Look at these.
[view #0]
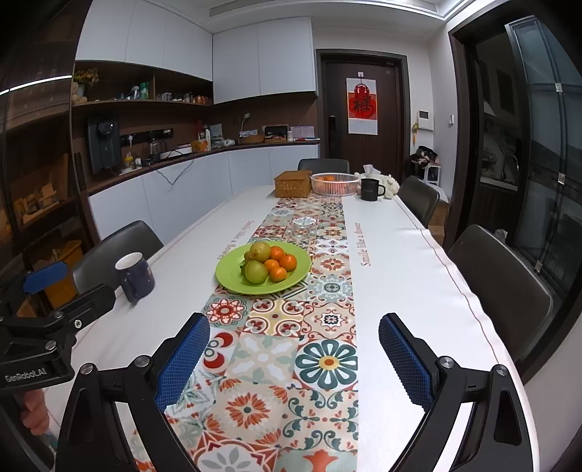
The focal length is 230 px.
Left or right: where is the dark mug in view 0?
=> left
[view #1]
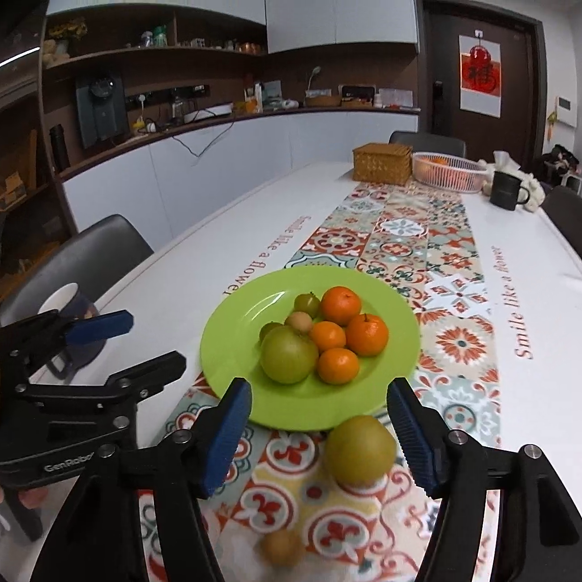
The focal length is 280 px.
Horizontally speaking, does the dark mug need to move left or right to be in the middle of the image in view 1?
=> left
